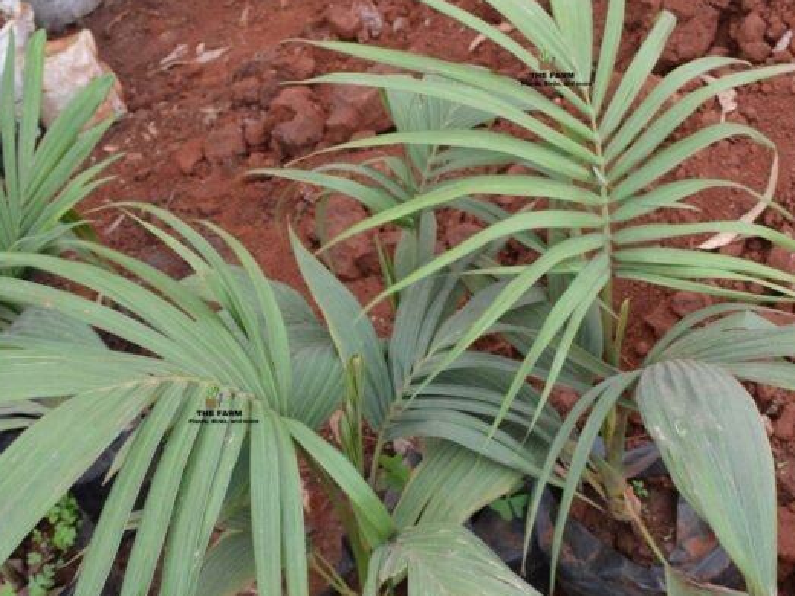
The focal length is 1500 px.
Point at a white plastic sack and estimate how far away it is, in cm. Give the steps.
Pixel: (75, 75)
Endpoints: (64, 37), (90, 123)
Apparent size = sqrt((90 - 64)^2 + (123 - 37)^2) = 90 px
Real size ≈ 10.6 cm
Depth = focal length * real size / apparent size = 1500 * 10.6 / 90 = 176.7 cm
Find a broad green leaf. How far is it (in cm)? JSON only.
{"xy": [269, 552], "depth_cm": 93.5}
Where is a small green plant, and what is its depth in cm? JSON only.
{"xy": [40, 564], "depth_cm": 128.2}
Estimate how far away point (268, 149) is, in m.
1.689
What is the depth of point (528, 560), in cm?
124.3
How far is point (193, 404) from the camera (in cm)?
95.4
